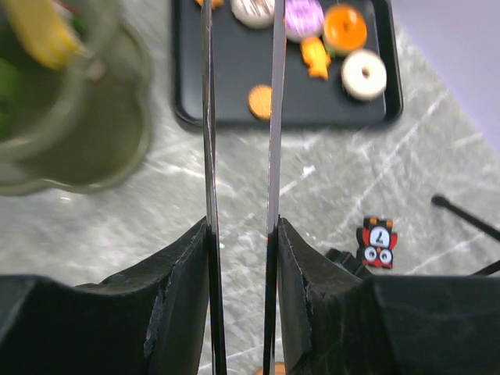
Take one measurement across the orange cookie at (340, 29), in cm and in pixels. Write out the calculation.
Physical size: about 6.8 cm
Opposite edges: (323, 29), (366, 29)
Size in the image = 366 - 323 = 43 px
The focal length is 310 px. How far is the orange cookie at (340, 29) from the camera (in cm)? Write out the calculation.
Depth = focal length * physical size / size in the image = 310 * 6.8 / 43 = 49.0 cm
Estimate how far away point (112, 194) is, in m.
0.40
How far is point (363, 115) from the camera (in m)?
0.47
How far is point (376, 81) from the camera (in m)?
0.46
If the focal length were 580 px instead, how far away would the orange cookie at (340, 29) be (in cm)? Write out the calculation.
Depth = focal length * physical size / size in the image = 580 * 6.8 / 43 = 91.7 cm
